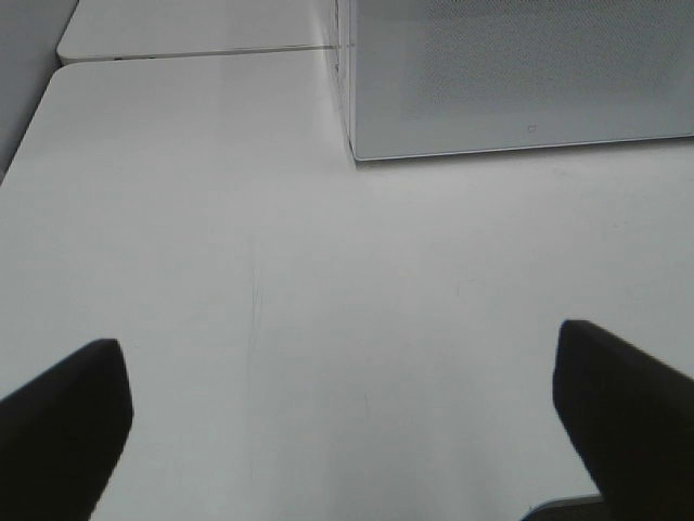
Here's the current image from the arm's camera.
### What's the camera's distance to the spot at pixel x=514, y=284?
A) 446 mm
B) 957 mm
A)

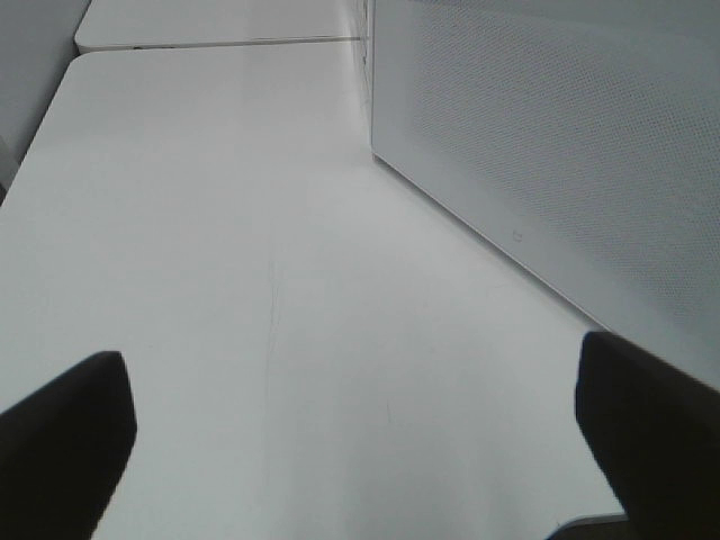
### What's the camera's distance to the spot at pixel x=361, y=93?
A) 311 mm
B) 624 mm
B)

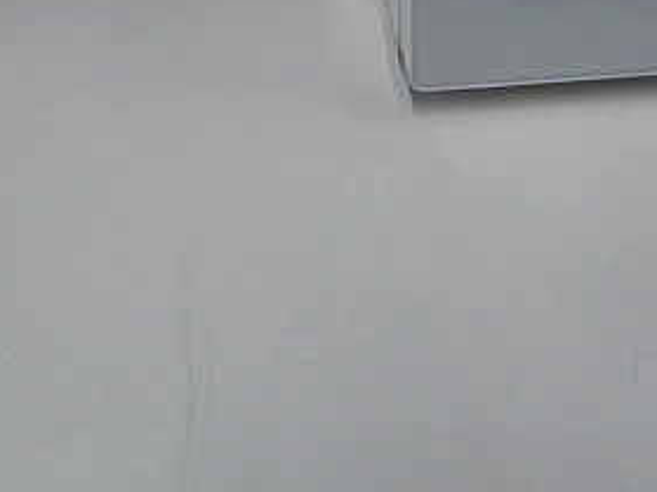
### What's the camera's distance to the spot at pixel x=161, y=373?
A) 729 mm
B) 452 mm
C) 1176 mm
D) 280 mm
B)

